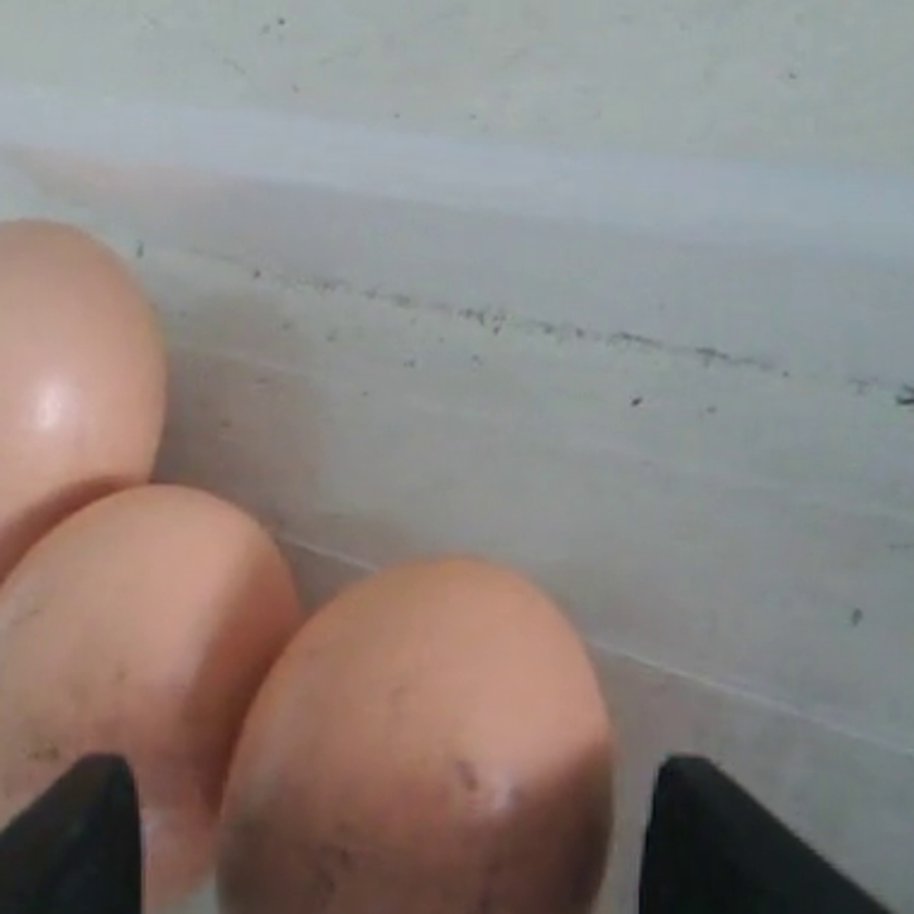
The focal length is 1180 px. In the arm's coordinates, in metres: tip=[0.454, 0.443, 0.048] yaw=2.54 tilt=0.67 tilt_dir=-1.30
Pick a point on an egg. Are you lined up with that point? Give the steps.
Egg: pixel (419, 817)
Where the gripper would land if lowered vertically: (396, 837)
Error right in the picture ≈ 0.006 m
Error up in the picture ≈ 0.003 m
Picture right, in the arm's axes = (cos(yaw), sin(yaw)) = (cos(2.54), sin(2.54)) = (-0.824, 0.566)
Picture up, in the arm's axes = (-sin(yaw), cos(yaw)) = (-0.566, -0.824)
Move = error right · picture right + error up · picture up = 0.006 · (-0.824, 0.566) + 0.003 · (-0.566, -0.824) = (-0.007, 0.001) m
New position = tip + move = (0.454, 0.443) + (-0.007, 0.001) = (0.447, 0.444) m
Length of the move = √((-0.007)² + 0.001²) = 0.007 m
Lined up (within 0.02 m)? 0.007 < 0.02, so yes
